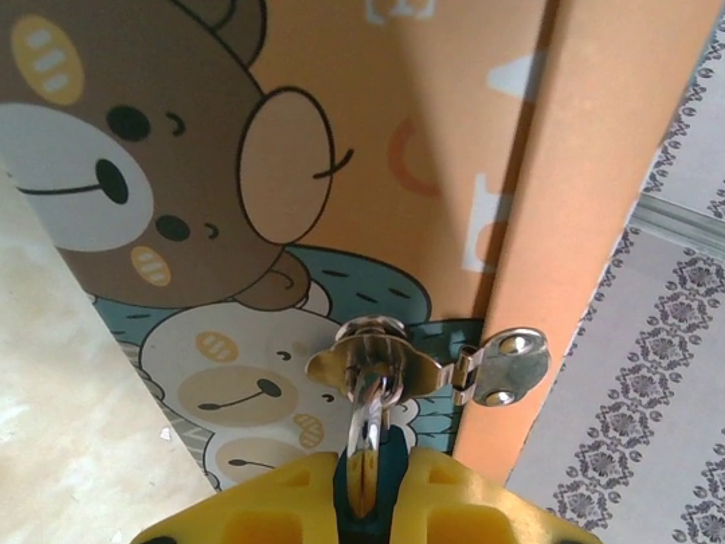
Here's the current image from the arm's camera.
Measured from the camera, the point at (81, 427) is seven inches away.
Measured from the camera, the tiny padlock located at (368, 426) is three inches away.
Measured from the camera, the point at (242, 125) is two inches away.
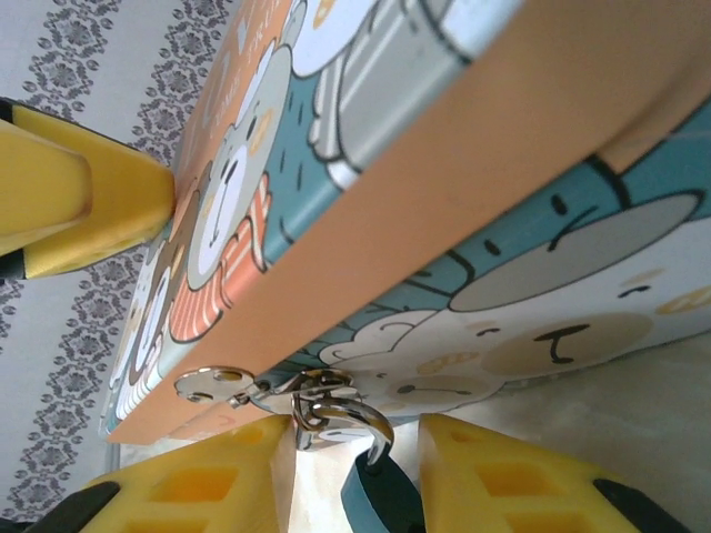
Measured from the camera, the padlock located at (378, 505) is four inches away.
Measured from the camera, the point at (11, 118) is six inches away.
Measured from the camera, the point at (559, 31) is one inch away.
